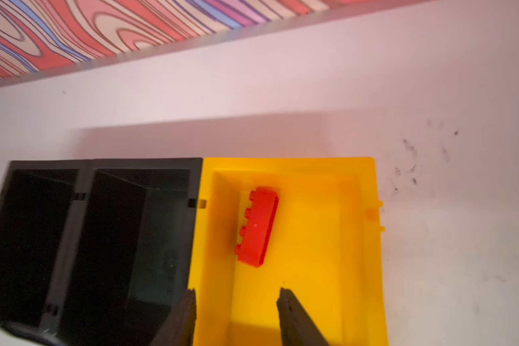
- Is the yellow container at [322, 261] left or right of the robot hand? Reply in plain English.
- To grasp the yellow container at [322, 261], the jaws have to slide right.
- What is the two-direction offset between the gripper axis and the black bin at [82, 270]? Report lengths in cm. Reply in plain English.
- The sideways and vertical offset from the gripper's axis to the black bin at [82, 270] is 13.3 cm left and 7.3 cm down.
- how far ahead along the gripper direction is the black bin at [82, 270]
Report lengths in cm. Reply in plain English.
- The forward distance from the fingertips along the gripper's axis to the black bin at [82, 270] is 8.1 cm.
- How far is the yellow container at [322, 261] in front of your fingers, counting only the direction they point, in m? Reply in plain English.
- The yellow container at [322, 261] lies ahead of the gripper tips, along the gripper axis, by 0.084 m.
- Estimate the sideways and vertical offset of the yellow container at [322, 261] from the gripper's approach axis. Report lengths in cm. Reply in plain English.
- To line the gripper up with the yellow container at [322, 261] in its own frame, it should move 8.2 cm right and 6.8 cm down.
